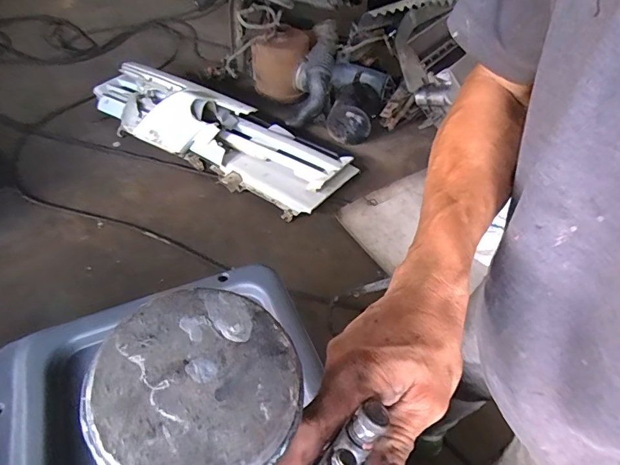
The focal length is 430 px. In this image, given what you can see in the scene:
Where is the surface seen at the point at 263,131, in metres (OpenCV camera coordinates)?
(-0.197, -0.419, 1.778)

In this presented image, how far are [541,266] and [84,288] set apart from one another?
4.602ft

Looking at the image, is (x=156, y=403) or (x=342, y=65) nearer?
(x=156, y=403)

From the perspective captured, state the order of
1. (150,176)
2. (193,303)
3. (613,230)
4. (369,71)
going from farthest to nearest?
(369,71)
(150,176)
(613,230)
(193,303)

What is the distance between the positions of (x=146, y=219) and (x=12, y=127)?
32.97 inches

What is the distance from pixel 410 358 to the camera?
23.8cm

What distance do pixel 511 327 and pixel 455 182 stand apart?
0.122 meters

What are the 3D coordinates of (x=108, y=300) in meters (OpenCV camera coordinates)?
(-0.674, 0.226, 1.402)

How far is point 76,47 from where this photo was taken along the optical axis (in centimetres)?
228.8

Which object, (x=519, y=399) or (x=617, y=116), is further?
(x=519, y=399)

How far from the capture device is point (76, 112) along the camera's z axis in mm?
1873

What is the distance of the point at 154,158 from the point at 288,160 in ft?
1.823

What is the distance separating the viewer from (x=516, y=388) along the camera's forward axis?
365 mm

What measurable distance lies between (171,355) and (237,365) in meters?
0.025

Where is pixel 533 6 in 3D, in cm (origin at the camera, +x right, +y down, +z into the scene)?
(14.7, -14.9, 28.9)

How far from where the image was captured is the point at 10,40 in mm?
2123

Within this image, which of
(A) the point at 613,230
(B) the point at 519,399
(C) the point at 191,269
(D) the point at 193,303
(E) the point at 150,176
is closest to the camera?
(D) the point at 193,303

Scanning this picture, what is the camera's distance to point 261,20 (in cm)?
189.2

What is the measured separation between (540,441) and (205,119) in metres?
1.574

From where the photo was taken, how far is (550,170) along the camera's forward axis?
25.3 cm

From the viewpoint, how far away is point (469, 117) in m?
0.351

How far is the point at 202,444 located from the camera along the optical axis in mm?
141

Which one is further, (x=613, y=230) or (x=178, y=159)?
(x=178, y=159)
